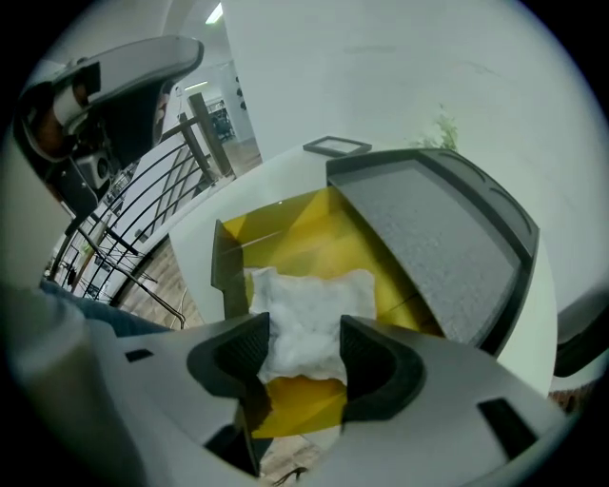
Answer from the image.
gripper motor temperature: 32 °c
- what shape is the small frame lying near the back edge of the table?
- it's roughly rectangular.
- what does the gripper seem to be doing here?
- moving a soft item into or out of a box
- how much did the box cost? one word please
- unknown
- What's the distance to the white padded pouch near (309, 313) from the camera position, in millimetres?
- 101mm
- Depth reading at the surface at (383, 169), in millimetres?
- 150mm
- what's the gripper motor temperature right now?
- 32 °c
